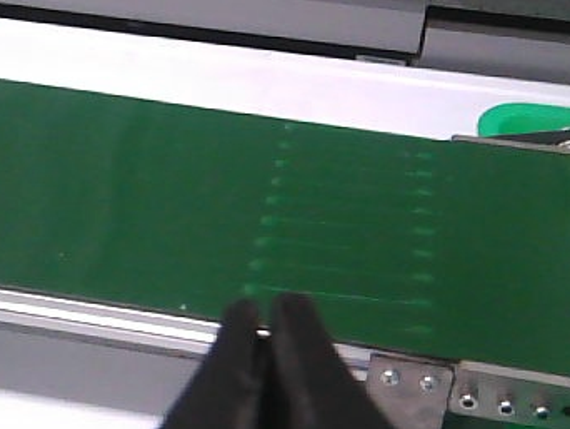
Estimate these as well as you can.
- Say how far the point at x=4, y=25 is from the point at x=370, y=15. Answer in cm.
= 29.1
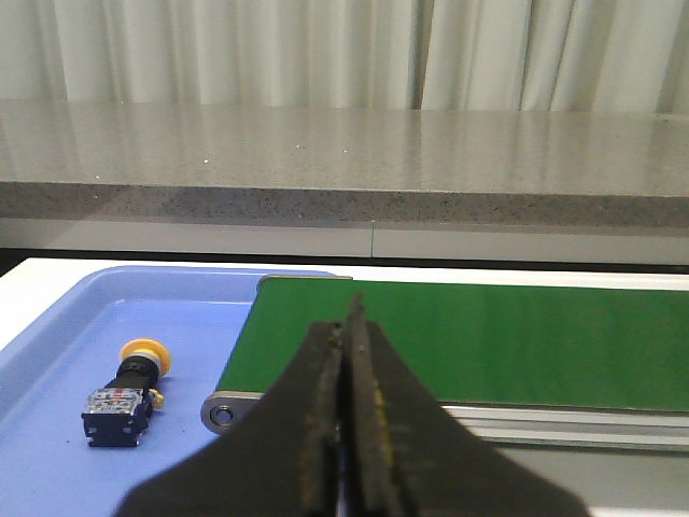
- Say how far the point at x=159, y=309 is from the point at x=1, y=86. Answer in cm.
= 92.0
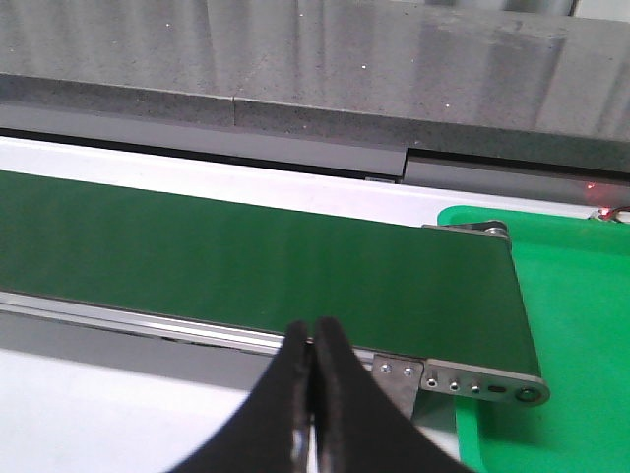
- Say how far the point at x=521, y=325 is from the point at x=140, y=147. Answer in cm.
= 53.1
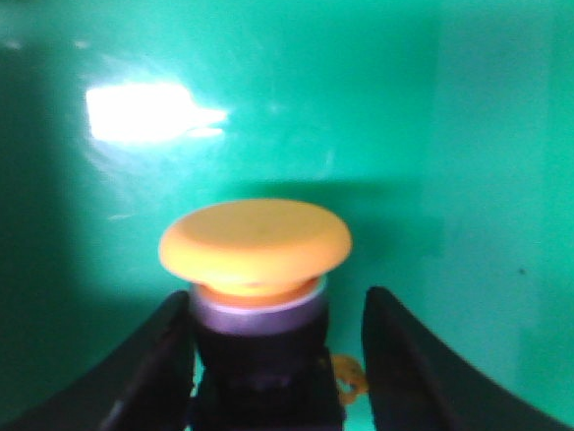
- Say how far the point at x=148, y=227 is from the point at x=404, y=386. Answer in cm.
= 8.8
